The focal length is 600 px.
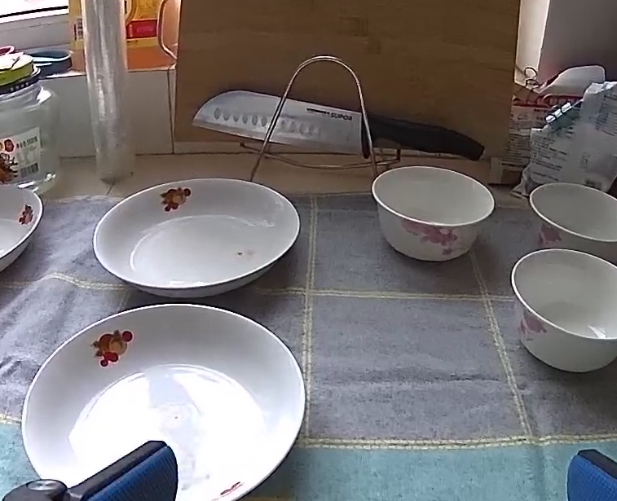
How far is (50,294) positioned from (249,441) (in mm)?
236

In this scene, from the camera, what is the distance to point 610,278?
45.1cm

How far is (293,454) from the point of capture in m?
0.37

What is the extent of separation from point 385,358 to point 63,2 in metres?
0.69

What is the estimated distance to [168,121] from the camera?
723mm

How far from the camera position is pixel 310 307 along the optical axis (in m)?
0.49

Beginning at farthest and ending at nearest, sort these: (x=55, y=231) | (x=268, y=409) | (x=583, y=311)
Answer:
(x=55, y=231) → (x=583, y=311) → (x=268, y=409)

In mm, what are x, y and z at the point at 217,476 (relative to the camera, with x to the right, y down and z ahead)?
(-57, 134, 346)

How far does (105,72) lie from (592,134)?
53.4cm

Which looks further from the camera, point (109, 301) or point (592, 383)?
point (109, 301)

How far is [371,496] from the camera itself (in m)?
0.34

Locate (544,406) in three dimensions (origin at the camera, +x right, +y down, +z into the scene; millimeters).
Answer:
(167, 110, 400)

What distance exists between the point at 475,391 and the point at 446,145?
0.29 metres

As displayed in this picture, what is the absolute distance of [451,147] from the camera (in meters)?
0.61

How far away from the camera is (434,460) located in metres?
0.36

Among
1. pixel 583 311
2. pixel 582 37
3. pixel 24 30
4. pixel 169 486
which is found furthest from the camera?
pixel 24 30

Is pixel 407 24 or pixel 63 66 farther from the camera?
pixel 63 66

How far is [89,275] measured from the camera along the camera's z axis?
20.61 inches

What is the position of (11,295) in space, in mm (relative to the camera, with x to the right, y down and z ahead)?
(-267, 34, 498)

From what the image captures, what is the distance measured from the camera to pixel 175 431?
1.229 feet

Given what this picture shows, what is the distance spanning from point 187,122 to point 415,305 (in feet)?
1.03

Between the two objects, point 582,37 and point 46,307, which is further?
point 582,37

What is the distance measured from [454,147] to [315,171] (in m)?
0.17
